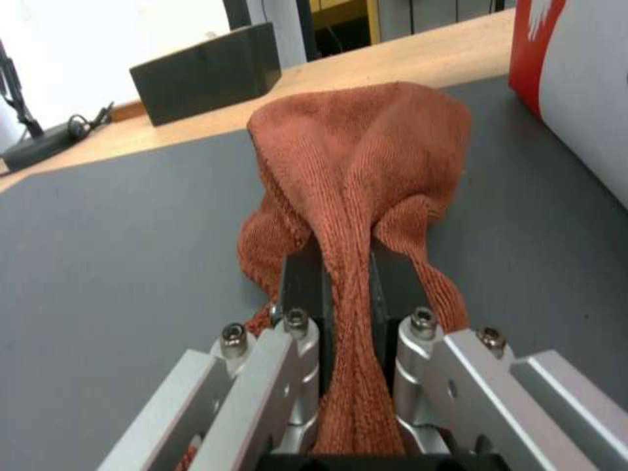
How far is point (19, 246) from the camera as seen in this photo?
343 mm

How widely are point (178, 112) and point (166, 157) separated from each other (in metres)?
0.17

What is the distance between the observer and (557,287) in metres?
0.14

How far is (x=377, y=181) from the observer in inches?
5.16

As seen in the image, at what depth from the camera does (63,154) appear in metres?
0.64

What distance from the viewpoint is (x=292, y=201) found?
0.442 ft

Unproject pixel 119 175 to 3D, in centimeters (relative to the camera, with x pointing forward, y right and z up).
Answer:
(42.7, -26.4, 6.2)

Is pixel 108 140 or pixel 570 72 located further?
pixel 108 140

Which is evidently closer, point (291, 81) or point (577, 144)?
point (577, 144)

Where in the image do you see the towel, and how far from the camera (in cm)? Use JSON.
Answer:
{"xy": [366, 150], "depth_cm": 13.9}

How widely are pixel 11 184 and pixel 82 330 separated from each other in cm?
54.1

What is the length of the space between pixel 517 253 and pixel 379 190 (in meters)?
0.08

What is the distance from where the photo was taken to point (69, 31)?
74.9cm

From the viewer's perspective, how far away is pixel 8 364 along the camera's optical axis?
0.671 ft

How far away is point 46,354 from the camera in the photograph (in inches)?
7.97

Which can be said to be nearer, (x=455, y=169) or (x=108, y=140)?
(x=455, y=169)

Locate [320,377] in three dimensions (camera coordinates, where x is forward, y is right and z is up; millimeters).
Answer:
(96, 1, -32)

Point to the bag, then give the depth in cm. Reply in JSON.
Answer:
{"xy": [582, 84], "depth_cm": 15.4}

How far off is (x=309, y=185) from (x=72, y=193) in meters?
0.45
